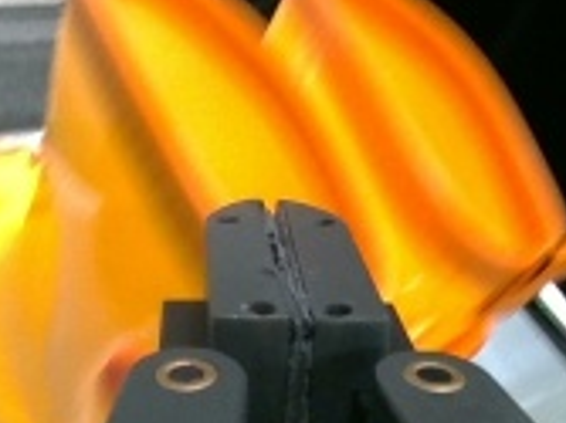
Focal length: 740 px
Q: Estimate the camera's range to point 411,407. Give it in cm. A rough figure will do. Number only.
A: 7
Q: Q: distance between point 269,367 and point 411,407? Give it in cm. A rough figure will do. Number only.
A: 2
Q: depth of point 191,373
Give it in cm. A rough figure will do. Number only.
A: 8
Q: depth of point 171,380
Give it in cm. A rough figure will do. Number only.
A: 7
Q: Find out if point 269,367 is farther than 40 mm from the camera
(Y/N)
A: Y
